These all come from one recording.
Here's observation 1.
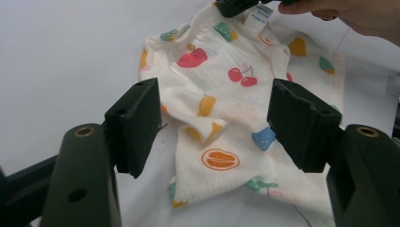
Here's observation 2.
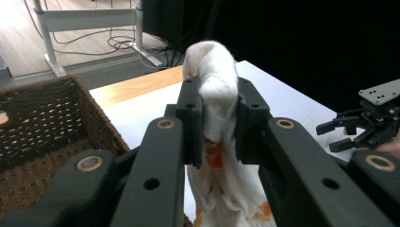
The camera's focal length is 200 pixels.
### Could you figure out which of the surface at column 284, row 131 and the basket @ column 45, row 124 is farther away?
basket @ column 45, row 124

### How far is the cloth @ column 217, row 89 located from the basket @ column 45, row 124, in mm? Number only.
328

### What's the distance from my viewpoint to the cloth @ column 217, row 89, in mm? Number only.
92

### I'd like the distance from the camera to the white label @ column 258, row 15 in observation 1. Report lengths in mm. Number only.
225

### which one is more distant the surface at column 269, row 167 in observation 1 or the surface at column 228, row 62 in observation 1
surface at column 228, row 62 in observation 1

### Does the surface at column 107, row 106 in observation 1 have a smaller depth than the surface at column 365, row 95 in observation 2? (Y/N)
Y

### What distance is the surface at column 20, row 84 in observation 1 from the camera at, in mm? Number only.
161

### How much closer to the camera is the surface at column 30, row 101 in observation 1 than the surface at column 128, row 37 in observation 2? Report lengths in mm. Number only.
2004

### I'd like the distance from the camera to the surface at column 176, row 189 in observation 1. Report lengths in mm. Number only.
151

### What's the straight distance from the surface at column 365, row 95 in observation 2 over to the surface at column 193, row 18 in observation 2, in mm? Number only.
1618

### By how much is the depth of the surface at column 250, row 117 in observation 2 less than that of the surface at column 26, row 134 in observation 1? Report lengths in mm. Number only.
62

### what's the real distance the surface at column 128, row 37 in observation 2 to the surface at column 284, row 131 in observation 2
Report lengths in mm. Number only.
2371

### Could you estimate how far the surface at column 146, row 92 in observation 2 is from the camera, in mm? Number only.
529

